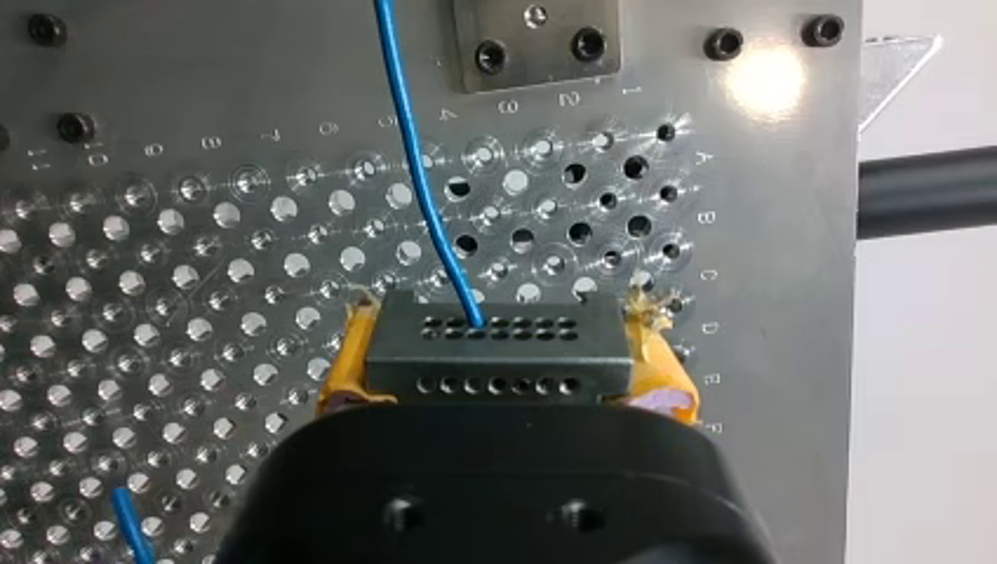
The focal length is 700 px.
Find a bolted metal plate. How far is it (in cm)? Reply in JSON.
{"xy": [534, 41], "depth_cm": 22.2}
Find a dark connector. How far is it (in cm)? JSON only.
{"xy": [494, 346], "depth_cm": 12.1}
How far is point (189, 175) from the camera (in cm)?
24.1
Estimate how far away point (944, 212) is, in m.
0.267
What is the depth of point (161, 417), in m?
0.270
